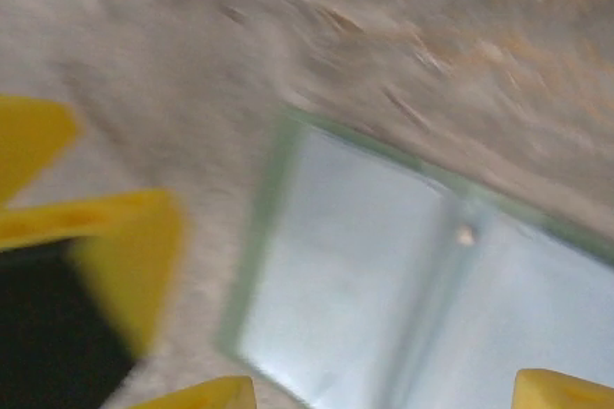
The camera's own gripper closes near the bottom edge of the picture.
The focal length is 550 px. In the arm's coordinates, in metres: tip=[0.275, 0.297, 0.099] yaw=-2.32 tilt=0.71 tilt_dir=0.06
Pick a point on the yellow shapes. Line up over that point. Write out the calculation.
Yellow shapes: at (140, 261)
Spot straight below the gripper: (528, 313)
Gap right in the picture ≈ -0.064 m
Gap up in the picture ≈ 0.021 m
Picture right, in the arm's axes = (cos(yaw), sin(yaw)) = (cos(-2.32), sin(-2.32)) = (-0.681, -0.732)
Picture up, in the arm's axes = (-sin(yaw), cos(yaw)) = (0.732, -0.681)
Move = gap right * picture right + gap up * picture up = -0.064 * (-0.681, -0.732) + 0.021 * (0.732, -0.681) = (0.059, 0.033) m
Goal = tip + move = (0.275, 0.297) + (0.059, 0.033) = (0.334, 0.330) m
Length of the move = sqrt(0.059^2 + 0.033^2) = 0.068 m
Lined up already (within 0.02 m)? 0.068 >= 0.02, so no
